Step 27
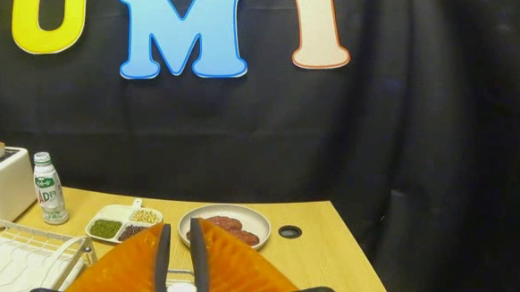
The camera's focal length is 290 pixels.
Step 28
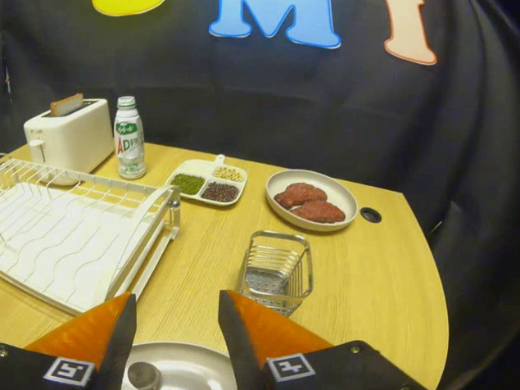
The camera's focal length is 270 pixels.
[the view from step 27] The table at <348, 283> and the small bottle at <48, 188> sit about 64.1 centimetres from each other.
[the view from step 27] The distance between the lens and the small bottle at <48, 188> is 50.0 centimetres.
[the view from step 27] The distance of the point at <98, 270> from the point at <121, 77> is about 74.1 centimetres.
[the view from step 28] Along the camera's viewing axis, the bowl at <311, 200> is 55.7 centimetres out.
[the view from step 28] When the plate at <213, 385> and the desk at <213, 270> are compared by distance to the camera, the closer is the plate.
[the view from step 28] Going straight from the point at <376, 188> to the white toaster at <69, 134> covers 77.5 centimetres.
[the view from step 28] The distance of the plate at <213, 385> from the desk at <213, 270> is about 19.5 centimetres.
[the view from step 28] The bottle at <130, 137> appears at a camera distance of 47.7 centimetres.
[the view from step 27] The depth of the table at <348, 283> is 47.5 centimetres.
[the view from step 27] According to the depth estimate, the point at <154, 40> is 68.9 centimetres from the camera.
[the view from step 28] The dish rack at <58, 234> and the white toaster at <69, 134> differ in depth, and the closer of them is the dish rack.
